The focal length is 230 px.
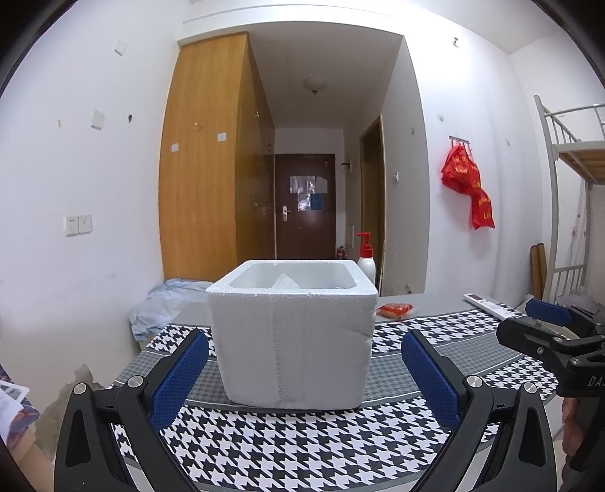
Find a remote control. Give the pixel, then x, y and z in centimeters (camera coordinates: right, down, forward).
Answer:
[488, 302], at (50.8, 10.9, 48.9)

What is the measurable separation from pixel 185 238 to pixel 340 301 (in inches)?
59.59

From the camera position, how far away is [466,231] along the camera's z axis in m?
1.380

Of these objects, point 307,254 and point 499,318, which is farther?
point 307,254

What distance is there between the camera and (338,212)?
395.3 centimetres

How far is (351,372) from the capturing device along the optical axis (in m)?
0.238

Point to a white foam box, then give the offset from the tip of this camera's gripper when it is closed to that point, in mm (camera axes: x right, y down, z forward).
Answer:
(293,333), offset (-11, 36, 99)

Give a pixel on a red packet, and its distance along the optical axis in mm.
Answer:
[395,310], 511 mm

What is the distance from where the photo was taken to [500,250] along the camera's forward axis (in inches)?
55.81

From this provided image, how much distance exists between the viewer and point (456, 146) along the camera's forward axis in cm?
122.6

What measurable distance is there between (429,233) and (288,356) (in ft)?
4.779

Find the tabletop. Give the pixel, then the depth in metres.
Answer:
(435, 301), 0.594 metres

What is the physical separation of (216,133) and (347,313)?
1.562 m

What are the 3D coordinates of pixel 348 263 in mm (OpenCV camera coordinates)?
(69, 0, 364)

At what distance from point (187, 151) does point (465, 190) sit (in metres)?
1.933

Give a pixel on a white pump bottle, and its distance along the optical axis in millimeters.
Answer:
(366,259), 477 millimeters

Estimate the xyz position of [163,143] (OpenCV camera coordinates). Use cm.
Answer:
(-101.9, -86.6, 129.3)

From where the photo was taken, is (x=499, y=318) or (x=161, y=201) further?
(x=161, y=201)

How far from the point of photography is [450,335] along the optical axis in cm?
40.3

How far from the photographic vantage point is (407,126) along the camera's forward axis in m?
1.476

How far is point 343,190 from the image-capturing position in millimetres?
3877

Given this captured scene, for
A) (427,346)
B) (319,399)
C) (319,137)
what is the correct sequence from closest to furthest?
1. (427,346)
2. (319,399)
3. (319,137)

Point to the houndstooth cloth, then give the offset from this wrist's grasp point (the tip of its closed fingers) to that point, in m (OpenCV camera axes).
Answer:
(303,443), offset (-0.001, 0.165, 0.072)
